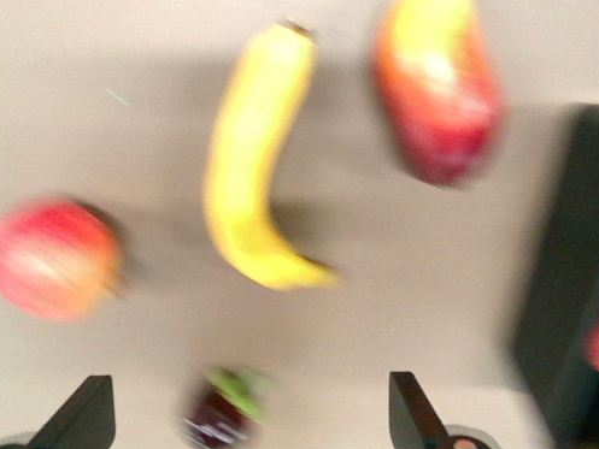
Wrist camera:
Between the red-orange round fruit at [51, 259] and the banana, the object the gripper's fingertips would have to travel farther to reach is the red-orange round fruit.
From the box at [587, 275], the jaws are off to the left as seen in the photo.
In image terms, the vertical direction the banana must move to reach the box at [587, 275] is down.
